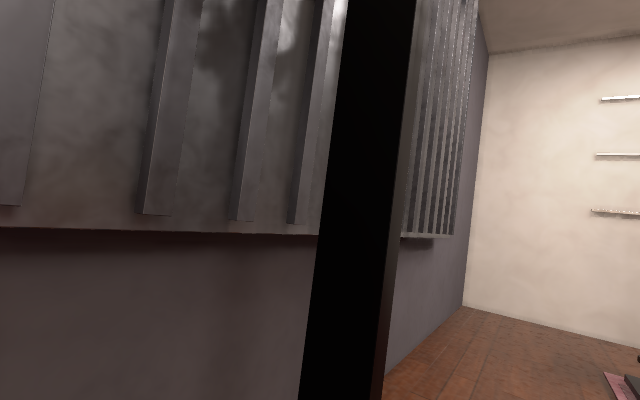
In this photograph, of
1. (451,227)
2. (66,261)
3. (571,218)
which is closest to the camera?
(66,261)

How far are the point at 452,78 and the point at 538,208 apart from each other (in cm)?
238.6

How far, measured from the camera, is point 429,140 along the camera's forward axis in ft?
6.045

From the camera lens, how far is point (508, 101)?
401.4 cm

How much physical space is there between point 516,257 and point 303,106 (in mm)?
3866

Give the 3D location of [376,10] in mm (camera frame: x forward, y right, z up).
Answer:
(601, 104, 350)

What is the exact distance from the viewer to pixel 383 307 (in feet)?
1.809

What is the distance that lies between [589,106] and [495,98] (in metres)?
0.948

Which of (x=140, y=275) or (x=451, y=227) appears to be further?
(x=451, y=227)

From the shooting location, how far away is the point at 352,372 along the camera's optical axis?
553 mm

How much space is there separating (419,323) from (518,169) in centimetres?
249.0

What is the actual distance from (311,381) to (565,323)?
4.052 meters

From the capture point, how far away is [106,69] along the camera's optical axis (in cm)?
48.7

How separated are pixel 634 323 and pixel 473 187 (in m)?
1.998

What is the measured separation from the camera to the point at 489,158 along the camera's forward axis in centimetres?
406.4

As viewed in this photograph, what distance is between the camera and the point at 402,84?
55.8 cm

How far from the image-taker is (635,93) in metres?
3.378

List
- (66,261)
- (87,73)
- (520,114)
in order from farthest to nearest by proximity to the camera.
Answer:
(520,114), (66,261), (87,73)

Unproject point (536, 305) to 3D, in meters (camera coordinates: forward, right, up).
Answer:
(3.650, 2.426, -1.182)

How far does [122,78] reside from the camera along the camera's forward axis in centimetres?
50.7

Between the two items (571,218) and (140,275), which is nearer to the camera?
(140,275)

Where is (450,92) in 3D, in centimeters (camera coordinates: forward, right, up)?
(221.1, 88.6, 73.0)

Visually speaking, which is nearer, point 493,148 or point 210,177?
point 210,177
